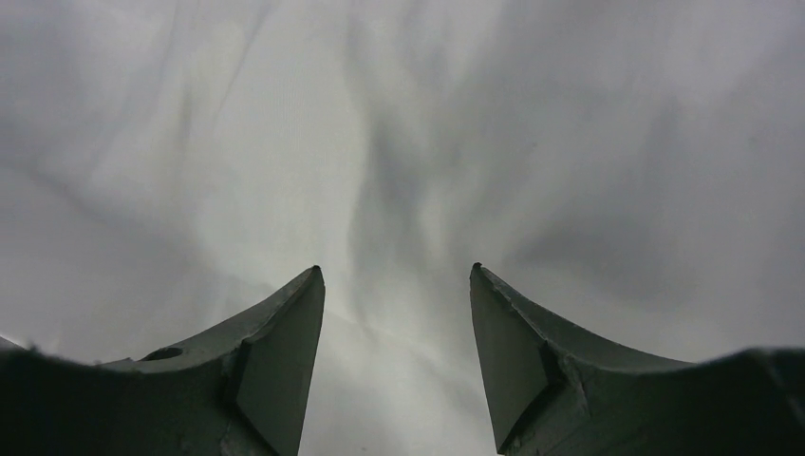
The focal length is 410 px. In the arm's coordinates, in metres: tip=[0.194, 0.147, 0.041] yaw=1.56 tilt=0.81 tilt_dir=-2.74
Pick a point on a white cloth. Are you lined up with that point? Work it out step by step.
White cloth: at (392, 142)
Going straight down, the gripper lands at: (427, 256)
Gap right in the picture ≈ -0.017 m
Gap up in the picture ≈ 0.049 m
Picture right, in the arm's axes = (cos(yaw), sin(yaw)) = (cos(1.56), sin(1.56)) = (0.011, 1.000)
Picture up, in the arm's axes = (-sin(yaw), cos(yaw)) = (-1.000, 0.011)
Move = gap right × picture right + gap up × picture up = -0.017 × (0.011, 1.000) + 0.049 × (-1.000, 0.011) = (-0.049, -0.016) m
Target = tip + move = (0.194, 0.147) + (-0.049, -0.016) = (0.145, 0.131) m
Distance to move = √((-0.049)² + (-0.016)²) = 0.052 m
Lined up (within 0.02 m)? 0.052 ≥ 0.02, so no
